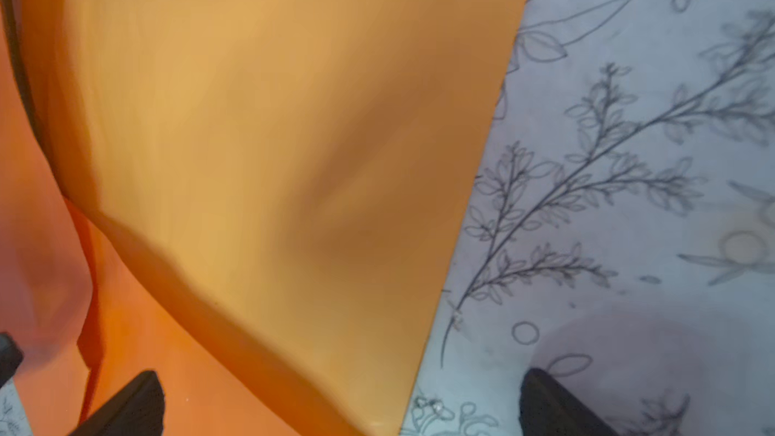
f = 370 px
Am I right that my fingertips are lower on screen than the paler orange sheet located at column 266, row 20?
Yes.
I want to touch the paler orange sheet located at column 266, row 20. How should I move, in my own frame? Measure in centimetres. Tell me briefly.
The move is 2.6 centimeters to the left, 7.6 centimeters up and 8.7 centimeters forward.
